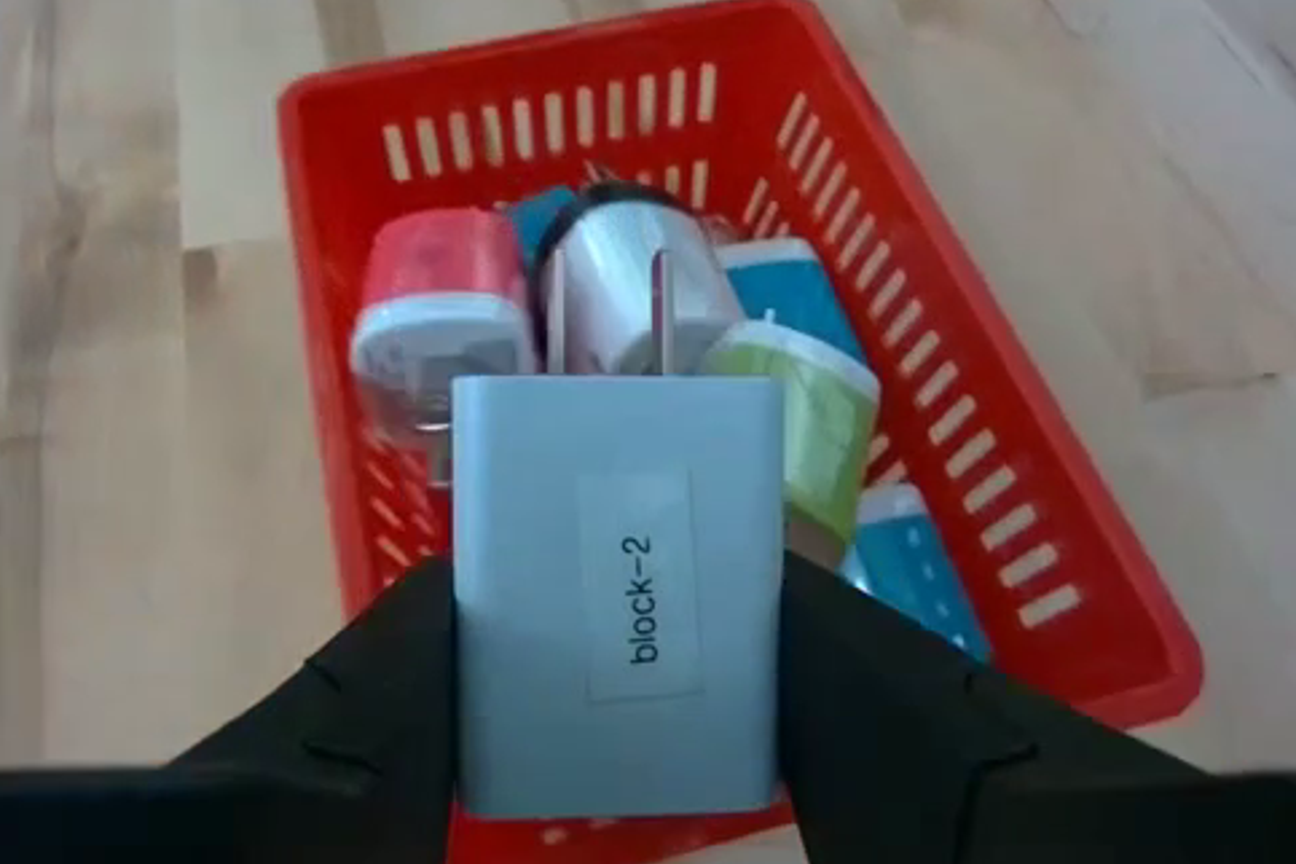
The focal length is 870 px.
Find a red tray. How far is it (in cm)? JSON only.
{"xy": [704, 95], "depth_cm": 18.1}
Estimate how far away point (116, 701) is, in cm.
17.0
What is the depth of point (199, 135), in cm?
24.3
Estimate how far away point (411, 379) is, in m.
0.135
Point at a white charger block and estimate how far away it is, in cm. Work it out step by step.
Position in the image: (621, 468)
Opposite edges: (618, 379), (618, 814)
Size in the image = 814 − 379 = 435 px
Physical size ≈ 4.3 cm
Distance from the camera = focal length × physical size / size in the image = 870 × 4.3 / 435 = 8.6 cm
